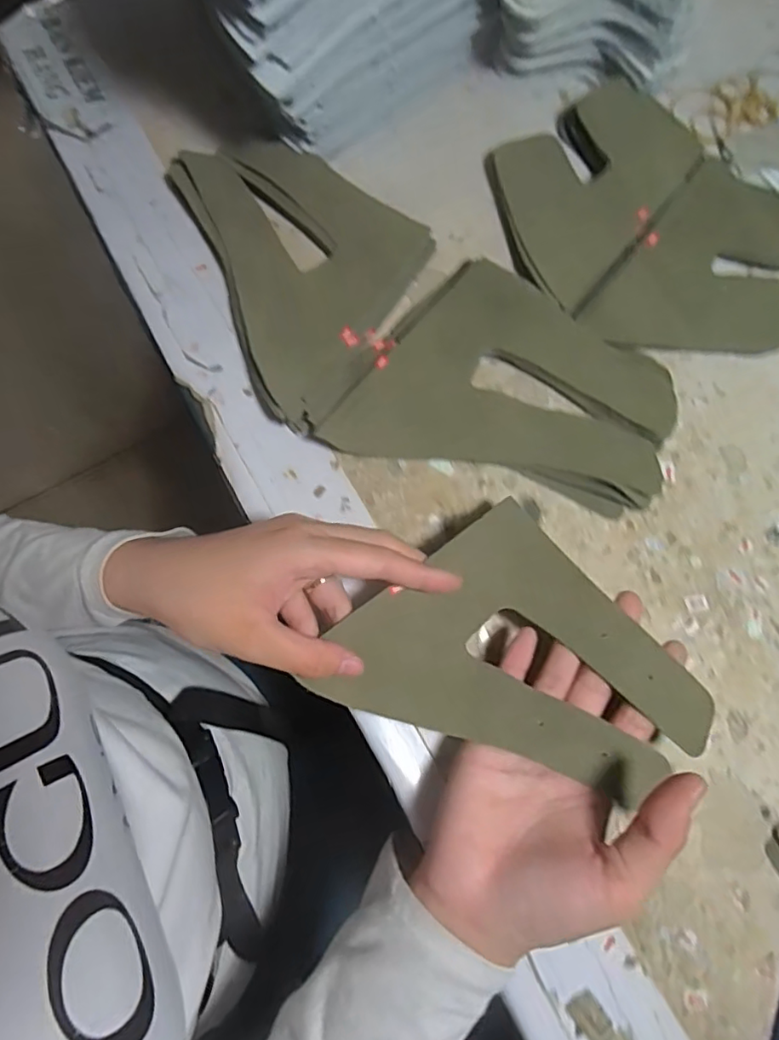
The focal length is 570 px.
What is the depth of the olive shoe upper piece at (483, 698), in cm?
26.7
